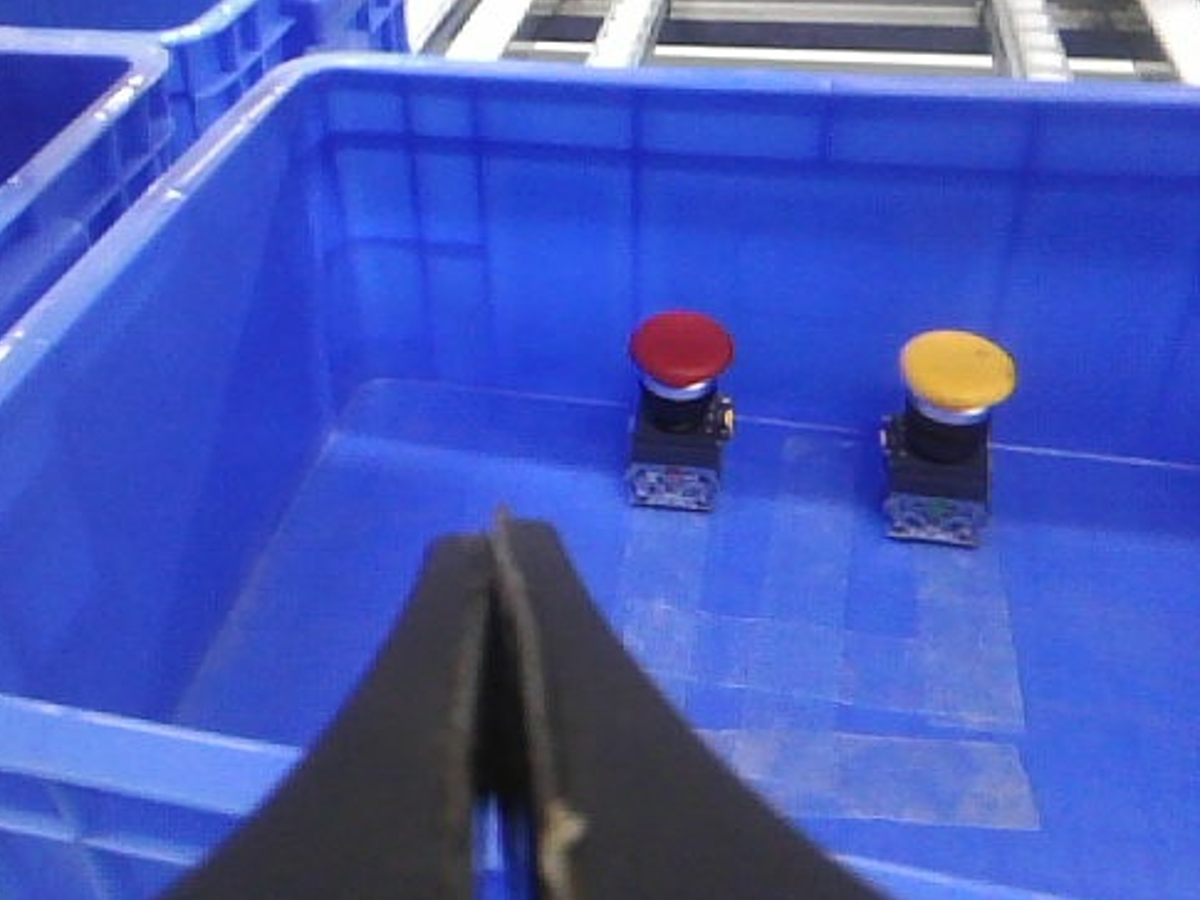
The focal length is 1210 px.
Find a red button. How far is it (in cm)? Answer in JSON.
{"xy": [684, 349], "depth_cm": 42.3}
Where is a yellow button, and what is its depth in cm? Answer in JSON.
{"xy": [953, 369], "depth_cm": 40.3}
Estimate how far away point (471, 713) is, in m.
0.083
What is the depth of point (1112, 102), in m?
0.386
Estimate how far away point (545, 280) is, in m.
0.478
